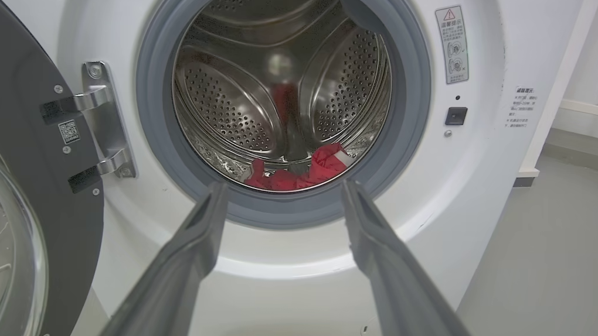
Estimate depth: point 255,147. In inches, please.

31 in

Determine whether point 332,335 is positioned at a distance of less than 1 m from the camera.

yes

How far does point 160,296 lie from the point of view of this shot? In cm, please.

7 cm

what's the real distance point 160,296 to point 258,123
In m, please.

0.70 m

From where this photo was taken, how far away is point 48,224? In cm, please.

26 cm

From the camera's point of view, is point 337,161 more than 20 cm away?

yes

